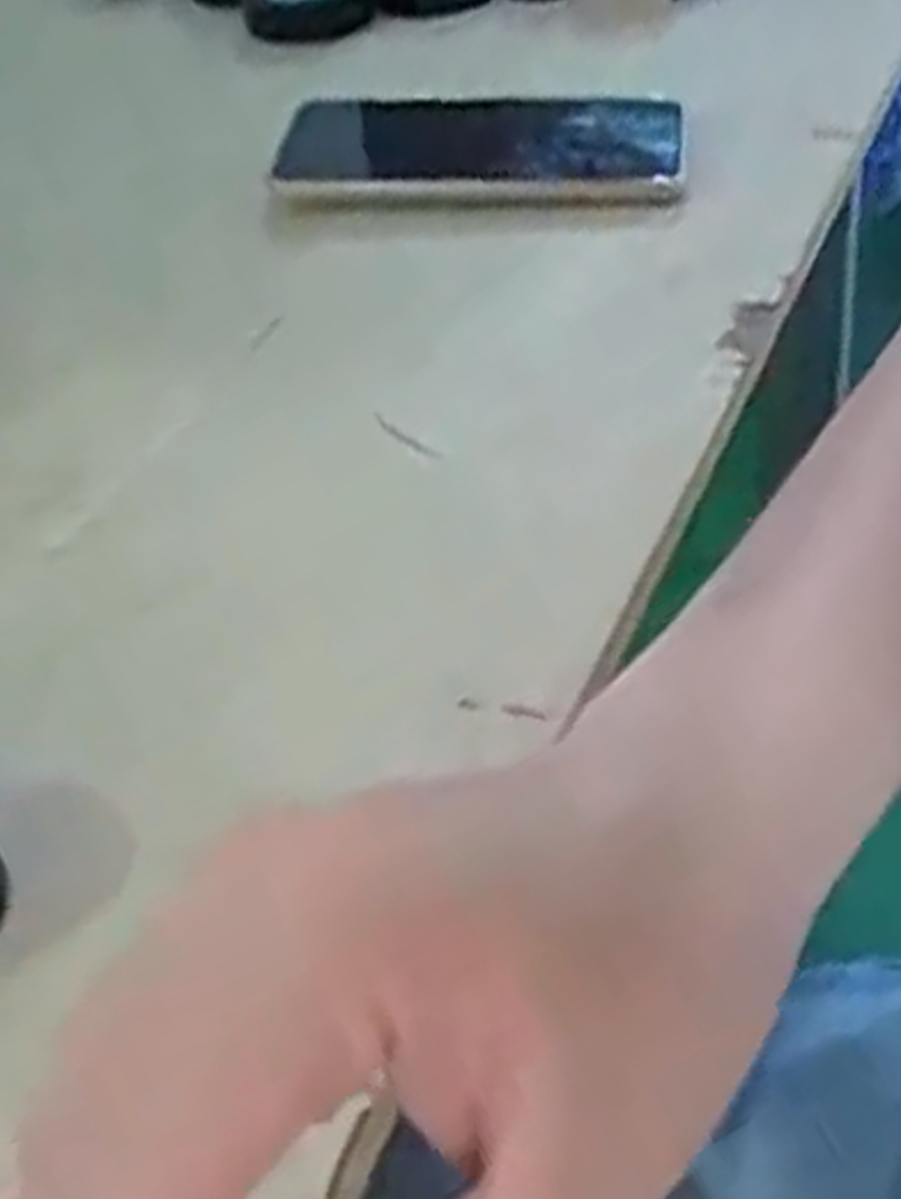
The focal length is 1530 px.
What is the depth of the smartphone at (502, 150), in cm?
62.1
